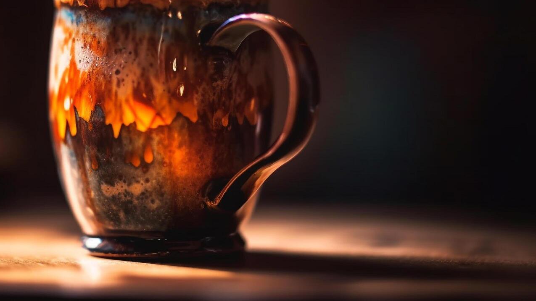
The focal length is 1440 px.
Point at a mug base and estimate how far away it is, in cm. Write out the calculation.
Pixel: (162, 247)
Opposite edges: (84, 247), (244, 245)
Size in the image = √((244 − 84)² + (247 − 245)²) = 160 px
True size ≈ 6.0 cm
Distance from the camera = focal length × true size ÷ size in the image = 1440 × 6.0 ÷ 160 = 54.0 cm
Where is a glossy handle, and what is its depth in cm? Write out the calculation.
Pixel: (294, 111)
Opposite edges: (236, 210), (282, 20)
Size in the image = √((282 − 236)² + (210 − 20)²) = 195 px
True size ≈ 6.9 cm
Distance from the camera = focal length × true size ÷ size in the image = 1440 × 6.9 ÷ 195 = 51.0 cm
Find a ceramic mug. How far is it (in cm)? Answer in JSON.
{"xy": [171, 113], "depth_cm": 52.5}
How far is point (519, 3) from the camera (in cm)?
72.7
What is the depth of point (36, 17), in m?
0.80
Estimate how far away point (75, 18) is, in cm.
54.1
